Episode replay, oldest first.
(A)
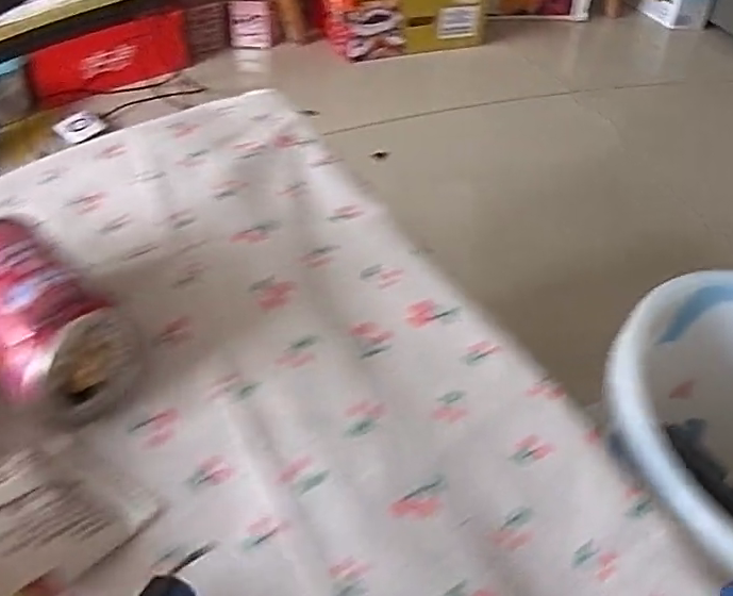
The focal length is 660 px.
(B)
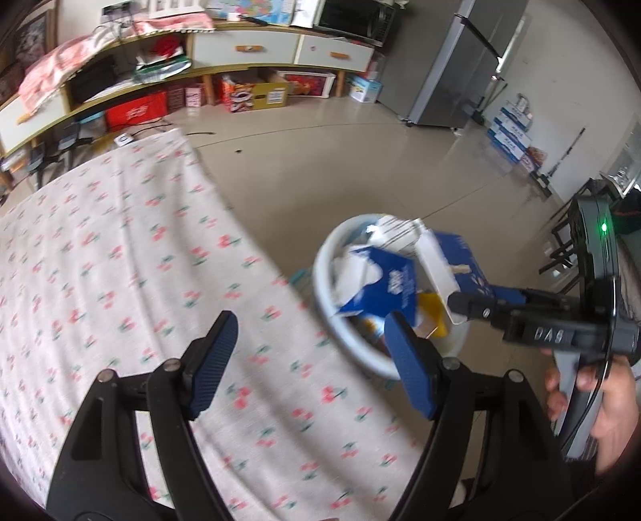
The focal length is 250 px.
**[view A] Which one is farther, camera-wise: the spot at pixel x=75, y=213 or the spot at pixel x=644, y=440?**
spot at pixel x=75, y=213

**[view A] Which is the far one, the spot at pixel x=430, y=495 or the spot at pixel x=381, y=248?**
spot at pixel x=381, y=248

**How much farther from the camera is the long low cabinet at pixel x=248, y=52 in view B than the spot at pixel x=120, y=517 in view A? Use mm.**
555

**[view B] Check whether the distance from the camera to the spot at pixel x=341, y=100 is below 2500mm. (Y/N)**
Y

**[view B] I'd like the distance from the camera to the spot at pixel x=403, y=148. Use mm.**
1069

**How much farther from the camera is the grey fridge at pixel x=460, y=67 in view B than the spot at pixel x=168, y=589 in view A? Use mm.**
827

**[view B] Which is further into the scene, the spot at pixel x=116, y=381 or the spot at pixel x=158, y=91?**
spot at pixel x=158, y=91

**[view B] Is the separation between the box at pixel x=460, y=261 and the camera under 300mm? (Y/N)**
Y

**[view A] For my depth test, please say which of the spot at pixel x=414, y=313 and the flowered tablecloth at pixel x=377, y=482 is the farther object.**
spot at pixel x=414, y=313

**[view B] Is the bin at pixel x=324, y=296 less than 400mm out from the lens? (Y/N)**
Y

